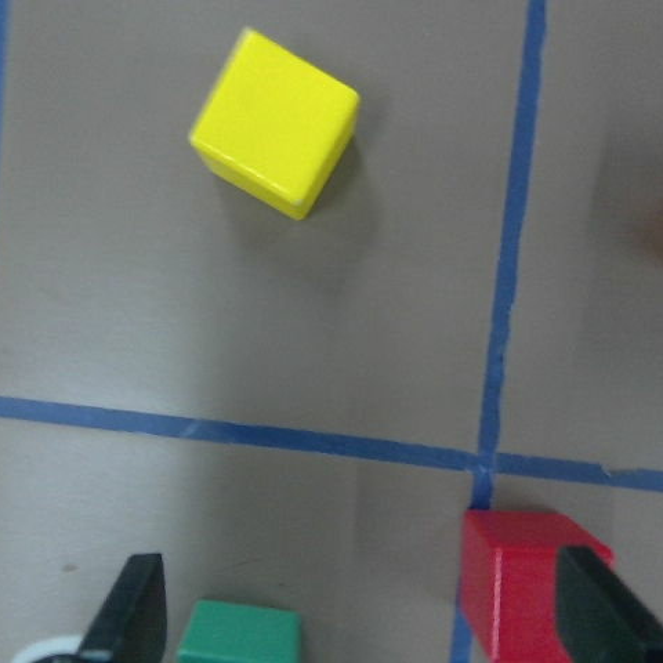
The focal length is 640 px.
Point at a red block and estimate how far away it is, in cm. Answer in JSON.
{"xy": [511, 546], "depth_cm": 26.7}
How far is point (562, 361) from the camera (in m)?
0.308
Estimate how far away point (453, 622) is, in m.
0.315
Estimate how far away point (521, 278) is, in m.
0.307
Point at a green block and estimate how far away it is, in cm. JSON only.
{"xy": [225, 631], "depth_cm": 28.8}
